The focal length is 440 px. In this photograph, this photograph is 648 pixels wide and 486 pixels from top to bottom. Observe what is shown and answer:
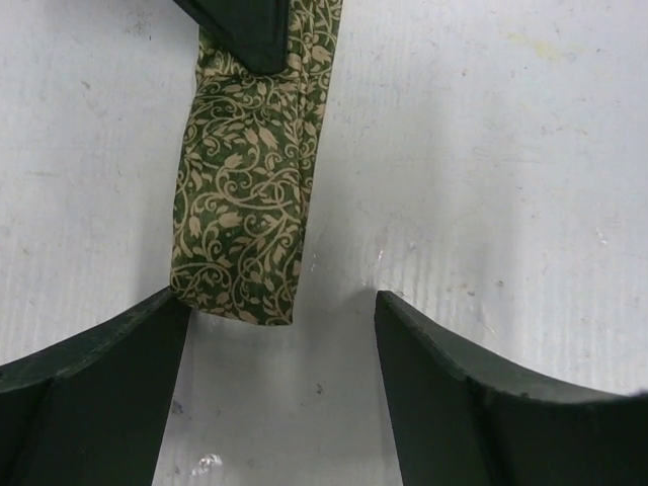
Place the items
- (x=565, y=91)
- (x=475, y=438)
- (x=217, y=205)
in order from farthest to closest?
(x=565, y=91) > (x=217, y=205) > (x=475, y=438)

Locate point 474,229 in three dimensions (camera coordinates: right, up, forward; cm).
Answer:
(5.4, 0.5, 16.3)

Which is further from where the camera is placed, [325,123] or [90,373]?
[325,123]

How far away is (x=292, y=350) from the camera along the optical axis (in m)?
0.152

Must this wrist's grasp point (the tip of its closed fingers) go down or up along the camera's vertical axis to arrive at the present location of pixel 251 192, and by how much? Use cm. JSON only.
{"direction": "up", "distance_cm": 3.3}

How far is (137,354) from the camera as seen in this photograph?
0.099m

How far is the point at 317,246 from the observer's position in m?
0.157

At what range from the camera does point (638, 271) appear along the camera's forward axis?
16.8 cm

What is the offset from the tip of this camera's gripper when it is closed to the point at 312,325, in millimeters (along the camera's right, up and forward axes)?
(11, -10, 5)

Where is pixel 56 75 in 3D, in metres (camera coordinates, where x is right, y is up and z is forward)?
(-0.098, 0.061, 0.153)

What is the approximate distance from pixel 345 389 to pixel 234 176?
8.3 centimetres

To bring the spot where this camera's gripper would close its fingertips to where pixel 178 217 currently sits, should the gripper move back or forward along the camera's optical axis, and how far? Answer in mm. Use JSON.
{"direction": "back", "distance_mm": 25}

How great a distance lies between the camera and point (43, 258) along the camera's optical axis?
146mm

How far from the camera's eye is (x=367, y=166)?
0.528ft

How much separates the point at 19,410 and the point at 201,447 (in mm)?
102

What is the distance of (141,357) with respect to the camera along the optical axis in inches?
4.00

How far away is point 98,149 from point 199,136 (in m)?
0.052

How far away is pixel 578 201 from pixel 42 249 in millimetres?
195

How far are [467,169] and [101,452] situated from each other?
0.471ft

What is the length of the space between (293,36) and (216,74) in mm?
28

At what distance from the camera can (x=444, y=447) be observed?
0.079 meters

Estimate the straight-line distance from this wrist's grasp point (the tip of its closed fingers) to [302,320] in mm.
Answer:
12

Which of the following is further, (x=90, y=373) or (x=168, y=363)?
(x=168, y=363)

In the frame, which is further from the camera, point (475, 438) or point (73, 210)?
point (73, 210)

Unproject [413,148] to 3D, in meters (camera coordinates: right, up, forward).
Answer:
(0.033, 0.035, 0.163)

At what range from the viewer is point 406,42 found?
0.547 feet

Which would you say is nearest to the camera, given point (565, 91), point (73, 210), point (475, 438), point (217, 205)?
point (475, 438)
